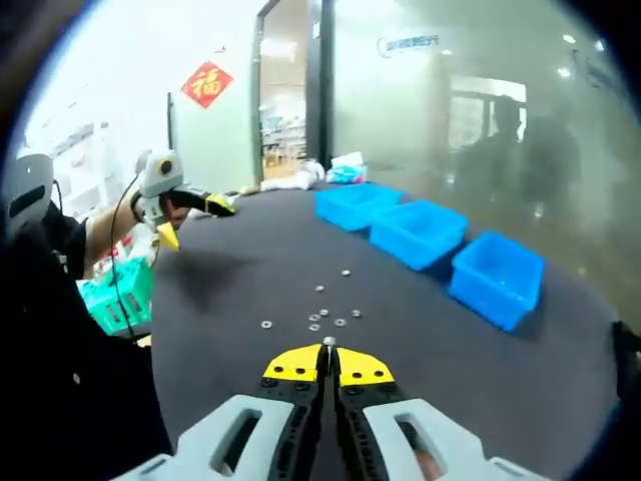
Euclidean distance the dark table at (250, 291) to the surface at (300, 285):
0.066m.
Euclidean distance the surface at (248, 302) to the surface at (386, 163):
0.624m.
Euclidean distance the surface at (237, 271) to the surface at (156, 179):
0.194m.
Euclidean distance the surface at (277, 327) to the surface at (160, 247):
0.359m.
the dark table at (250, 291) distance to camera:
0.255m.
